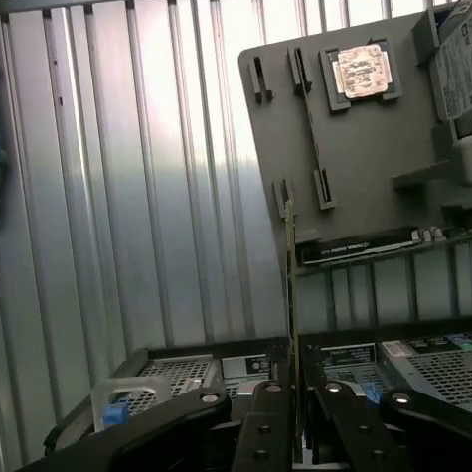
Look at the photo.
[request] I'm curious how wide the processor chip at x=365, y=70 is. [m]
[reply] 0.04
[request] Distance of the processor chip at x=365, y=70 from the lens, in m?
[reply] 0.34
